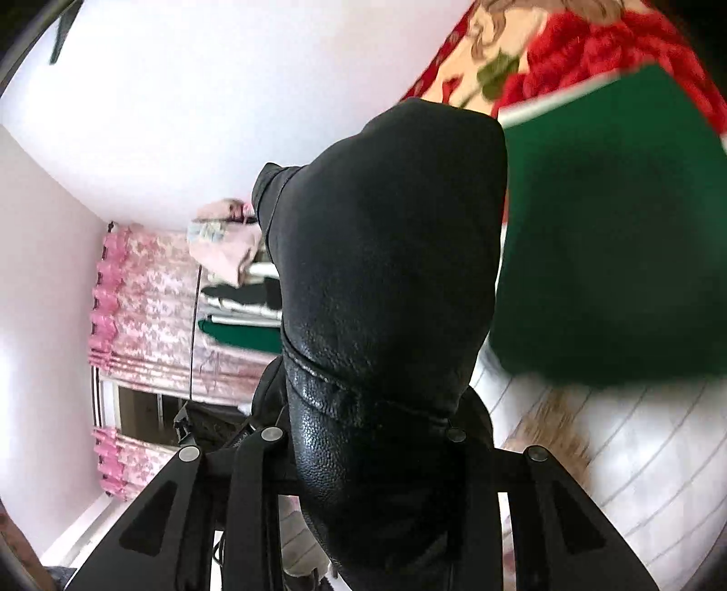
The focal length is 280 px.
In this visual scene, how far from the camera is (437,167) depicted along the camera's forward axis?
0.069m

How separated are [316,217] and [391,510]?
0.086 meters

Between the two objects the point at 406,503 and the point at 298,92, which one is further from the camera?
the point at 298,92

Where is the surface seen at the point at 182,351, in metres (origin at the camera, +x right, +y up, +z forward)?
(-1.567, -0.378, 2.137)

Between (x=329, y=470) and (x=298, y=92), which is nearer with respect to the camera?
(x=329, y=470)

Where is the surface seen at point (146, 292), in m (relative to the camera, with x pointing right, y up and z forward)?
(-1.963, 0.153, 2.063)

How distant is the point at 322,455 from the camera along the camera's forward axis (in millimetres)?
66

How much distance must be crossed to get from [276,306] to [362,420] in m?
1.528

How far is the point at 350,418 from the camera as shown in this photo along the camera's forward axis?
66 millimetres

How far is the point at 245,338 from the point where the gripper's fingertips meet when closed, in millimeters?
1740

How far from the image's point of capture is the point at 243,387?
2202 mm

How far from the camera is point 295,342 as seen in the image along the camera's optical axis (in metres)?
0.075

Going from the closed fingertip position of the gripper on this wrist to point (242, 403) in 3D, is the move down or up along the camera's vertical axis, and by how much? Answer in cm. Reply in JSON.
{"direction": "down", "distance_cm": 78.4}

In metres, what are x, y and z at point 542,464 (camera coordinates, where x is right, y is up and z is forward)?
(0.055, -0.046, 0.060)

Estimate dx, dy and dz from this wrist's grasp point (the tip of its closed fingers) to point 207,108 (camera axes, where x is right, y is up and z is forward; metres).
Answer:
(-0.517, 0.725, 0.544)

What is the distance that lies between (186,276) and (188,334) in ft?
1.709

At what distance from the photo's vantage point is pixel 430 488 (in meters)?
0.067

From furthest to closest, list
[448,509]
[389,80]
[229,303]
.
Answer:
[229,303] → [389,80] → [448,509]

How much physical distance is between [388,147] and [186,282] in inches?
101.51

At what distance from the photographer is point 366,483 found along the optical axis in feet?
0.214

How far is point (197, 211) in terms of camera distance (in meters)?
1.468

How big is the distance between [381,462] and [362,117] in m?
0.993

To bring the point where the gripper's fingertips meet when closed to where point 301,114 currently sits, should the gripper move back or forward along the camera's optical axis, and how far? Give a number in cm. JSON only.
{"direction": "forward", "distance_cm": 64.2}

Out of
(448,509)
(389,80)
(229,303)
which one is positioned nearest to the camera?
(448,509)

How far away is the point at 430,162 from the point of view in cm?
6.9

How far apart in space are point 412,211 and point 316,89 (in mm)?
882

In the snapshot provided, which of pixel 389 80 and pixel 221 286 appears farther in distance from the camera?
pixel 221 286
